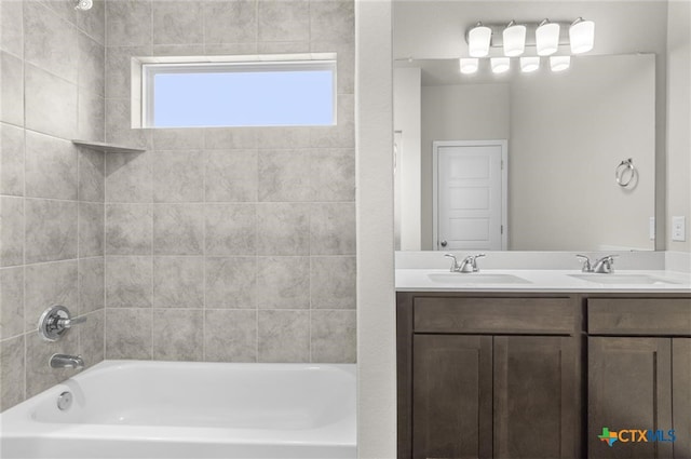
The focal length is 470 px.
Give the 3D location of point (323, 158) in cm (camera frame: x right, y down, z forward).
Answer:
(-12, -37, 245)

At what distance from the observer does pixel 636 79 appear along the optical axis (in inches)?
97.6

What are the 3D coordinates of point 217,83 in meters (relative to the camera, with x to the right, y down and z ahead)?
(-0.73, -0.83, 2.68)

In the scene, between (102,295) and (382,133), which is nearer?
(382,133)

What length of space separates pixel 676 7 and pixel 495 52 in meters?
0.93

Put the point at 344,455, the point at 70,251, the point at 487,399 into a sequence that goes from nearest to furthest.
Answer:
the point at 344,455 < the point at 487,399 < the point at 70,251

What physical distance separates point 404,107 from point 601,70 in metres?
1.06

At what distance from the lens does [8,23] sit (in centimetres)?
185

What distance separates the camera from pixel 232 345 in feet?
8.18

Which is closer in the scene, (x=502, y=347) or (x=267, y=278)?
(x=502, y=347)

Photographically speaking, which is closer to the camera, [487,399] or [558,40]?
[487,399]

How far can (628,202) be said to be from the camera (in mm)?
2482

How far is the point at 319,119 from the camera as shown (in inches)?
103

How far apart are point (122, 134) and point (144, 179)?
0.91 ft

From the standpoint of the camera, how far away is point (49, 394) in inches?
79.9

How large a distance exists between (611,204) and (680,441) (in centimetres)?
117

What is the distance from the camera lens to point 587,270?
8.01 feet

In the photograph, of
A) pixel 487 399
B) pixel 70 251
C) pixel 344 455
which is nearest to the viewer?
pixel 344 455

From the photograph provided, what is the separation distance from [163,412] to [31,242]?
3.47 feet

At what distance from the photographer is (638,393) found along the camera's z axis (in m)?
1.85

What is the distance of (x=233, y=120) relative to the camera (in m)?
2.64

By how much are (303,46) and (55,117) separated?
1.23 metres

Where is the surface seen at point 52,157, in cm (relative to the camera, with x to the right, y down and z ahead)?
(-132, -33, 211)
